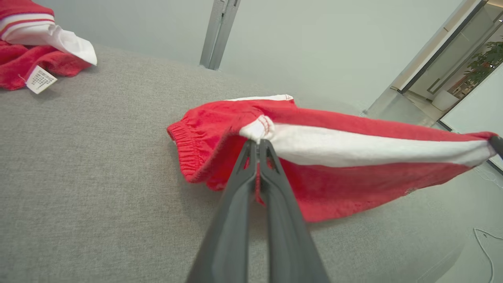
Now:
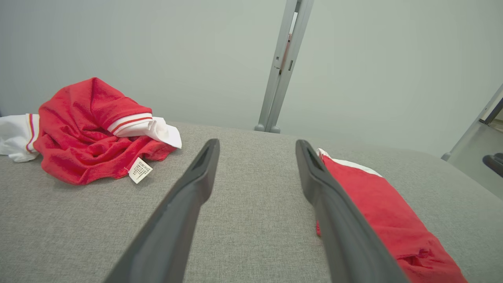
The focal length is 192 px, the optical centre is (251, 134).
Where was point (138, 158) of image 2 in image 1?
[37, 67]
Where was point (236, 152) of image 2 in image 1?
[167, 79]
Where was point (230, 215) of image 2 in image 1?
[153, 131]
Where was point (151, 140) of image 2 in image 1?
[55, 50]
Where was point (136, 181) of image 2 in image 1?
[36, 92]
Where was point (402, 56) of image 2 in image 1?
[342, 12]
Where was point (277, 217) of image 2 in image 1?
hidden
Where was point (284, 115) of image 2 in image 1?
[227, 59]
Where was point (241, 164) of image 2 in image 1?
[171, 89]
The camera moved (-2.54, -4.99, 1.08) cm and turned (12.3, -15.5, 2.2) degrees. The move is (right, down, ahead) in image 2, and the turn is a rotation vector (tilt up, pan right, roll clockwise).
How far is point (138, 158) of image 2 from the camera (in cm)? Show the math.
In image 1: (37, 67)
Lens distortion: too large to triangulate
Depth: about 25.8 cm
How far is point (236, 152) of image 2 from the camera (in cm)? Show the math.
In image 1: (167, 79)
Lens distortion: small
Corrected for the turn = (167, 79) rotated by (-12.3, 15.5, -2.2) degrees = (224, 126)
Disparity in y = 126 - 152 = -26 px
Pixels from centre = 126 - 134 = -8 px
Depth = (focal length * move down - pixels from centre * move ahead) / disparity = (192 * (-4.99) - (-8) * 1.08) / (-26) = (-958.08 - (-8.64)) / (-26) = -949.44 / (-26) = 36.5 cm
